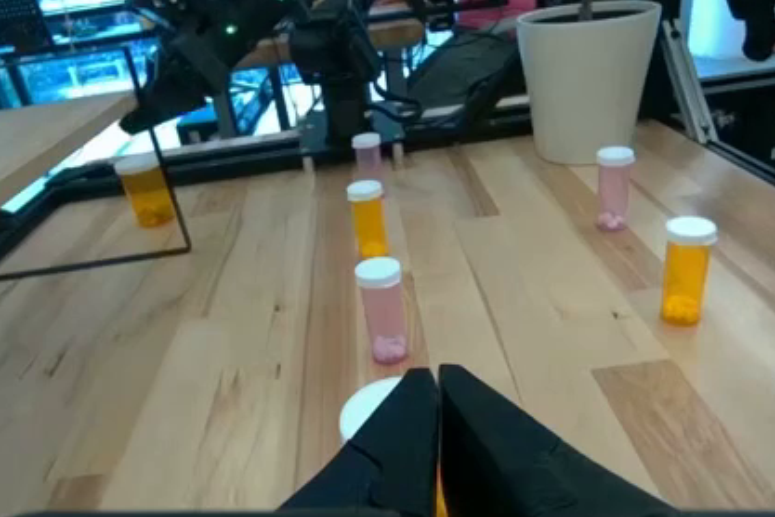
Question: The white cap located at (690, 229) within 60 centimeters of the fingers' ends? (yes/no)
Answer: yes

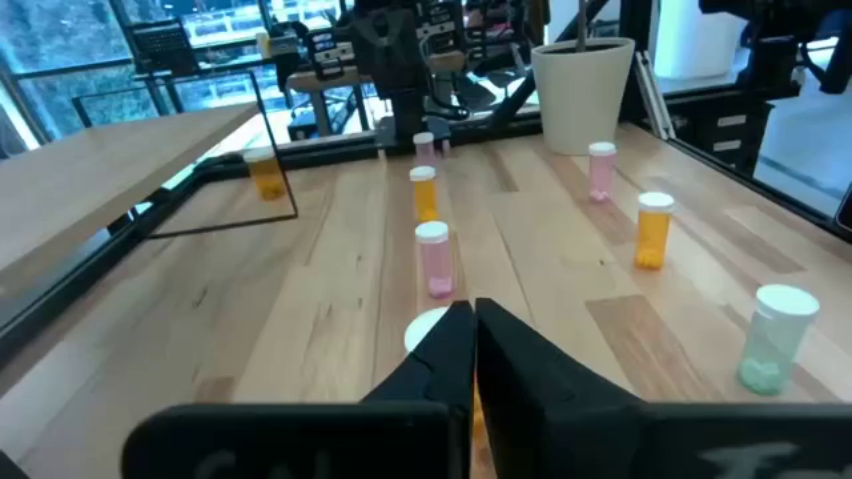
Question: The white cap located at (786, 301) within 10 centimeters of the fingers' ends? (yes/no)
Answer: no

